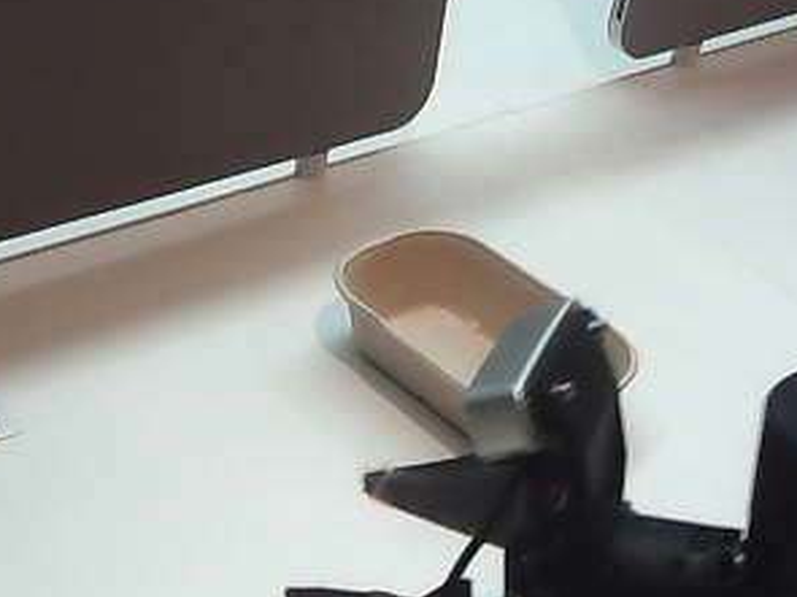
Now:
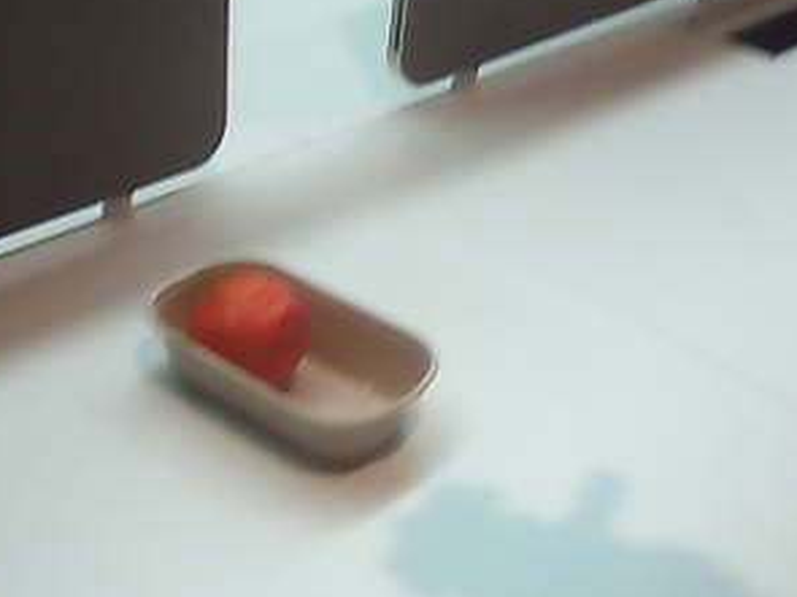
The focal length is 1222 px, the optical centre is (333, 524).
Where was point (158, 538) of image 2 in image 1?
[323, 516]
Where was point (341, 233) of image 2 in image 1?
[543, 209]
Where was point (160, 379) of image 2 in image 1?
[340, 348]
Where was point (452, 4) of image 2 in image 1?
out of view
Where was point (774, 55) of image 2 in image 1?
out of view
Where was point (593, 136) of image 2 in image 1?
out of view
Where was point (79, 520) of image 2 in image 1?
[245, 488]
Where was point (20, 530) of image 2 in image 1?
[185, 493]
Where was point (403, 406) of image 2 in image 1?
hidden
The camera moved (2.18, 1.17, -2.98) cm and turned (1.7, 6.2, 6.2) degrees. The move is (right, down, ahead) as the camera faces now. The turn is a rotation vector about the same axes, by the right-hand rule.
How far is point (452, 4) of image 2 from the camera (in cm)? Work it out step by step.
In image 1: out of view, so can't triangulate
Depth by eye: about 104.2 cm
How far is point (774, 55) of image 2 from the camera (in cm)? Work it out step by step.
In image 1: out of view, so can't triangulate
Depth by eye: about 122.4 cm
